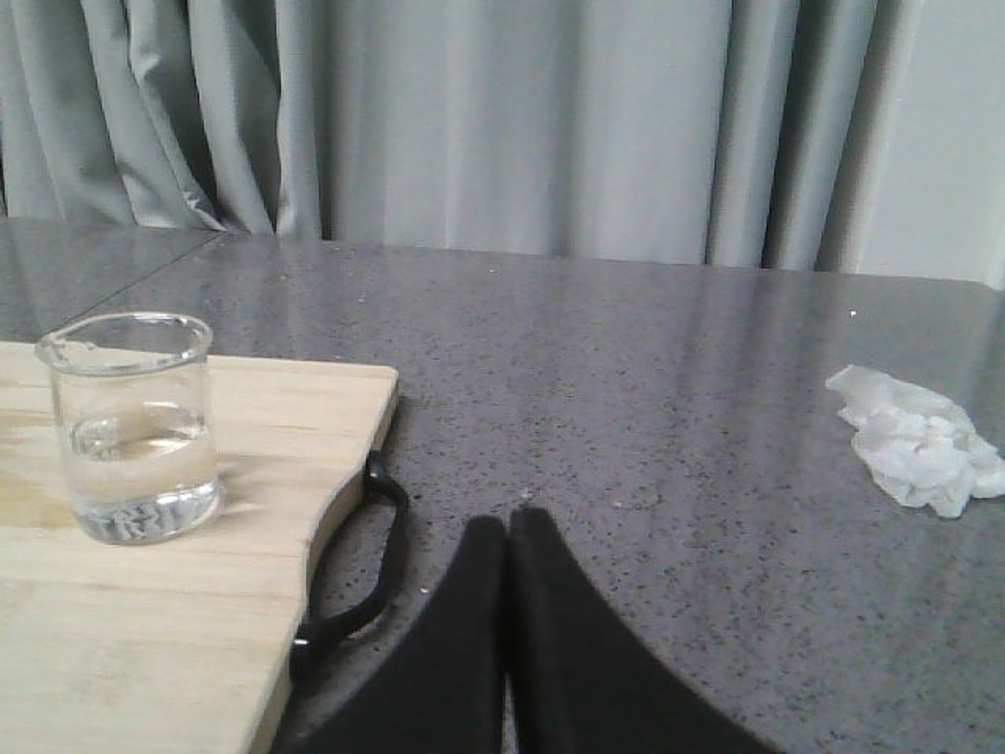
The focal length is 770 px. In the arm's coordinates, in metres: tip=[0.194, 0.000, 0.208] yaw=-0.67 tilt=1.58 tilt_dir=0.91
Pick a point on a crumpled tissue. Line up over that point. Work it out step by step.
Crumpled tissue: pixel (919, 439)
Where the gripper would land: below the picture
Offset right in the picture ≈ 0.183 m
Offset up in the picture ≈ 0.207 m
Picture right, in the arm's axes = (cos(yaw), sin(yaw)) = (cos(-0.67), sin(-0.67)) = (0.784, -0.621)
Picture up, in the arm's axes = (-sin(yaw), cos(yaw)) = (0.621, 0.784)
Move = offset right * picture right + offset up * picture up = 0.183 * (0.784, -0.621) + 0.207 * (0.621, 0.784) = (0.272, 0.049) m
Goal = tip + move = (0.194, 0.000) + (0.272, 0.049) = (0.466, 0.049) m
Length of the move = sqrt(0.272^2 + 0.049^2) = 0.276 m
Already lined up (within 0.02 m)? 0.276 >= 0.02, so no
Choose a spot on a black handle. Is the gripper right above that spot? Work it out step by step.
Black handle: pixel (393, 550)
Where the gripper would land: below the picture
Offset right in the picture ≈ -0.035 m
Offset up in the picture ≈ 0.119 m
Picture right, in the arm's axes = (cos(yaw), sin(yaw)) = (cos(-0.67), sin(-0.67)) = (0.784, -0.621)
Picture up, in the arm's axes = (-sin(yaw), cos(yaw)) = (0.621, 0.784)
Move = offset right * picture right + offset up * picture up = -0.035 * (0.784, -0.621) + 0.119 * (0.621, 0.784) = (0.046, 0.115) m
Goal = tip + move = (0.194, 0.000) + (0.046, 0.115) = (0.240, 0.115) m
Length of the move = sqrt(0.046^2 + 0.115^2) = 0.124 m
Lined up (within 0.02 m)? 0.124 >= 0.02, so no
